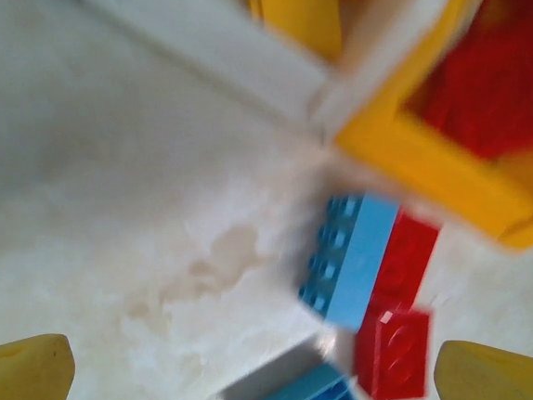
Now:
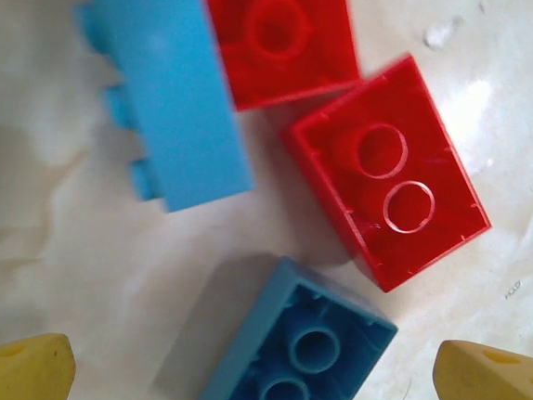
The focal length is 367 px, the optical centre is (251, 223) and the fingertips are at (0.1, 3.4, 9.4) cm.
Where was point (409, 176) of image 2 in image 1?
[406, 359]
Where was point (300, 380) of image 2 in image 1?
out of view
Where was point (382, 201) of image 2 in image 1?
[391, 363]
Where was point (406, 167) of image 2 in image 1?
[407, 354]
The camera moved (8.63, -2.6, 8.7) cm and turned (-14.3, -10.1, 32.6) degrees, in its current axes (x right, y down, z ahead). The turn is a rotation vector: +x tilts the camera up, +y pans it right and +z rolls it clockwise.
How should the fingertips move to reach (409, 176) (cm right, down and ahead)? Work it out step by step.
In image 1: (406, 359)
Lens distortion: small
Without the rotation = (406, 359) rotated by (14.3, 10.1, -32.6) degrees = (509, 146)
Disparity in x = 509 - 409 = 100 px
Pixels from centre = 509 - 251 = 258 px
Depth = (focal length · move right - pixels from centre · move ahead) / disparity = (367 · 8.63 - 258 · 8.7) / 100 = (3167.21 - 2244.6) / 100 = 922.61 / 100 = 9.2 cm
Right of the camera = (x - centre x) · depth / focal length = (409 - 251) · 9.2 / 367 = 4.0 cm
Down from the camera = (y - centre y) · depth / focal length = (176 - 223) · 9.2 / 367 = -1.2 cm
From the fingertips = (right, down, depth) - fingertips = (4.0, -1.2, 9.2) - (0.1, 3.4, 9.4) = (3.9, -4.6, -0.2) cm
Would the fingertips close on that exact spot? no
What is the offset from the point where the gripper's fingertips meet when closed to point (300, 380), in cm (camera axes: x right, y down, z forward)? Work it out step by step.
In image 1: out of view, so can't triangulate
Depth by eye ≈ 9.6 cm
Right of the camera = (x - centre x) · depth / focal length = (300 - 251) · 9.6 / 367 = 1.3 cm
Down from the camera = (y - centre y) · depth / focal length = (380 - 223) · 9.6 / 367 = 4.1 cm
From the fingertips = (right, down, depth) - fingertips = (1.3, 4.1, 9.6) - (0.1, 3.4, 9.4) = (1.2, 0.7, 0.2) cm
Would the fingertips close on that exact spot? yes
